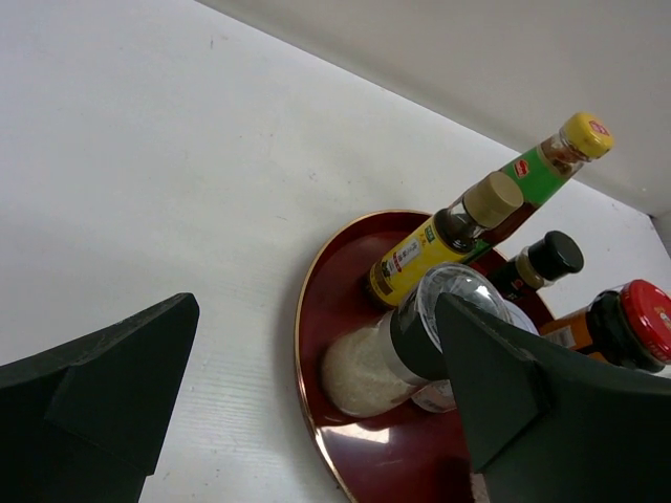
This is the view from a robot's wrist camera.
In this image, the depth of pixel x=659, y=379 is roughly 0.068 metres.
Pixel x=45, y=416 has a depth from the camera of 0.072 metres.
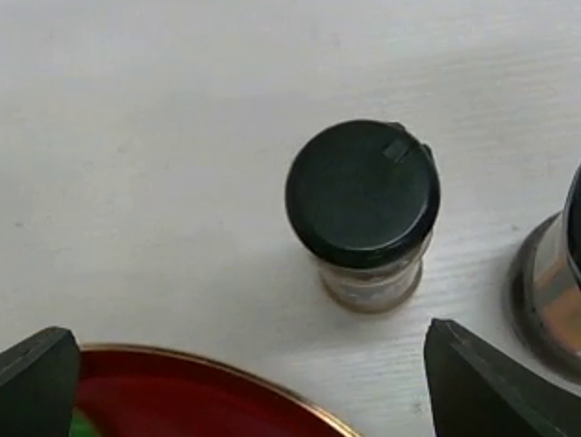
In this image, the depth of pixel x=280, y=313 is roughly 0.292 metres.
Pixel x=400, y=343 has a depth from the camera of 0.283 metres.
